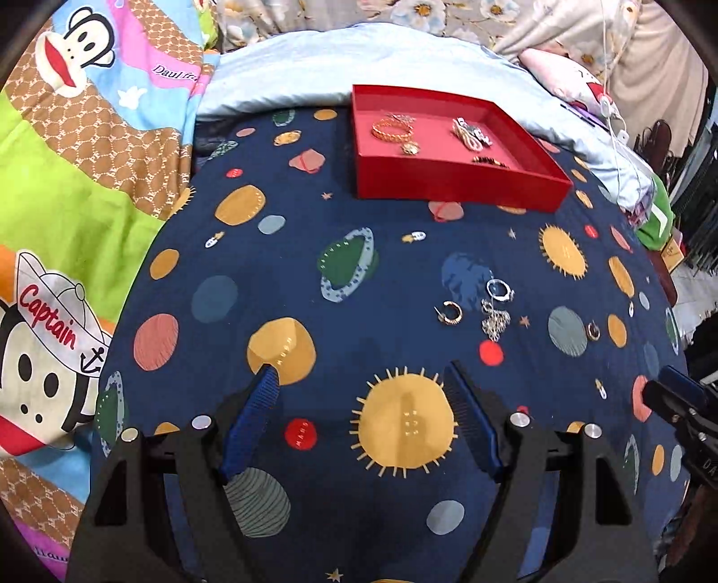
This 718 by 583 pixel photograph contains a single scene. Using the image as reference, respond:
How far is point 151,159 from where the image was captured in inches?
11.04

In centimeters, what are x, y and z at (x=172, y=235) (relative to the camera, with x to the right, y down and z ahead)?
(-18.7, -5.7, 22.7)

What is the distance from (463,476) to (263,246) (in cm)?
22.6

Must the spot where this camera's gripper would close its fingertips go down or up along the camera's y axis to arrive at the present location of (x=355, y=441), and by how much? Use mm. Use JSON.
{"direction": "down", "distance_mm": 54}

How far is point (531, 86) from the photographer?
0.616 m

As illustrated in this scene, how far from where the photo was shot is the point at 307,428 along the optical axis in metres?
0.149

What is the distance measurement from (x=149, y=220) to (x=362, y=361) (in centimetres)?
31.8

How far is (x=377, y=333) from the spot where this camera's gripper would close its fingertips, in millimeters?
54

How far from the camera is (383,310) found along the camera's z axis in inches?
7.59

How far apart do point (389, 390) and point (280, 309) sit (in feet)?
0.306

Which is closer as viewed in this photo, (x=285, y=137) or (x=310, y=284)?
(x=310, y=284)

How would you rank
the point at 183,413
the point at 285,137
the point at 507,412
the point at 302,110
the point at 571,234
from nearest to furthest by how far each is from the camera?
1. the point at 507,412
2. the point at 183,413
3. the point at 571,234
4. the point at 285,137
5. the point at 302,110

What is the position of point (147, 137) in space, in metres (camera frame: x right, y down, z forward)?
(-0.323, -0.235, 0.277)

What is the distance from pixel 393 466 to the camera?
5.43 inches

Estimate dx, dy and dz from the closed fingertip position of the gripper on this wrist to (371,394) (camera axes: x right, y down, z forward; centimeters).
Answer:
(0.8, 2.9, 3.1)

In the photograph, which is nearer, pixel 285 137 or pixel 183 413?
pixel 183 413

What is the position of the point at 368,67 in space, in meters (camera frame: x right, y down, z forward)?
(0.018, -0.462, 0.432)

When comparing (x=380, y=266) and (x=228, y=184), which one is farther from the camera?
(x=228, y=184)

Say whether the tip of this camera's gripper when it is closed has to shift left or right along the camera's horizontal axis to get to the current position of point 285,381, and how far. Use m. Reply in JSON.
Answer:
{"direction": "left", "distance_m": 0.046}

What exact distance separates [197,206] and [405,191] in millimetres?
217

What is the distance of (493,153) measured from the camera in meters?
0.324

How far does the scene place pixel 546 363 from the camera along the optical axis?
17.2 centimetres

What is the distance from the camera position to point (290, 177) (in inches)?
10.67

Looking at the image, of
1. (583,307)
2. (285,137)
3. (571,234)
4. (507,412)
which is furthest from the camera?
(285,137)

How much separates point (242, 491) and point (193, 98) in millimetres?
561

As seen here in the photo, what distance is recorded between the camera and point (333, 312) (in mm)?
190

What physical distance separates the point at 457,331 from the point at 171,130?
1.465 feet
